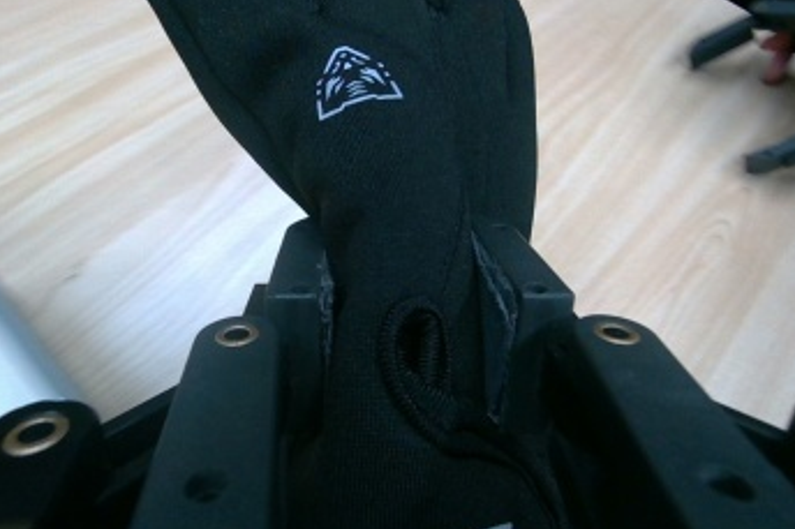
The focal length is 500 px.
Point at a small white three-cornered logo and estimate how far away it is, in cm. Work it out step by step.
Position in the image: (357, 82)
Endpoints: (314, 88), (387, 67)
Span in pixels = √((387 - 314)² + (88 - 67)²) = 76 px
Actual span ≈ 1.5 cm
Depth = focal length · actual span / span in pixels = 500 · 1.5 / 76 = 9.9 cm
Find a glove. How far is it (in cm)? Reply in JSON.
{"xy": [414, 160], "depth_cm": 9.5}
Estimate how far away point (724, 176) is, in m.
0.338
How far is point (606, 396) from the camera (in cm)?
6.4
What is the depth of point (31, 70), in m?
0.310
